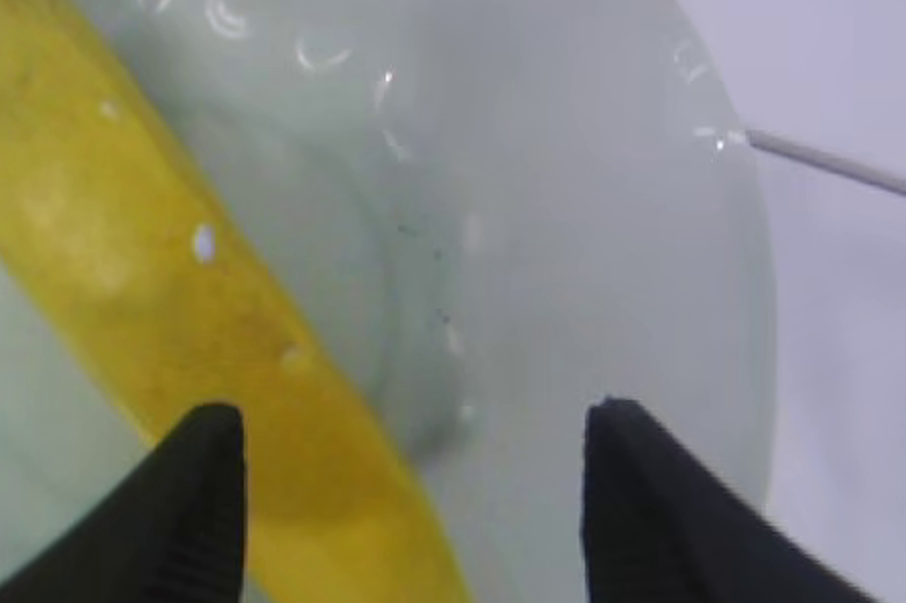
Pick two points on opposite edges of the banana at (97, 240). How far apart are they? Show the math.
Physical size ≈ 3.6 cm
Opposite edges: (30, 296), (191, 163)
Size in pixels = √((191 - 30)² + (296 - 163)²) = 209 px
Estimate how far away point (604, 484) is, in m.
0.109
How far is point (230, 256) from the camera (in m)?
0.178
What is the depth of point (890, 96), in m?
0.294
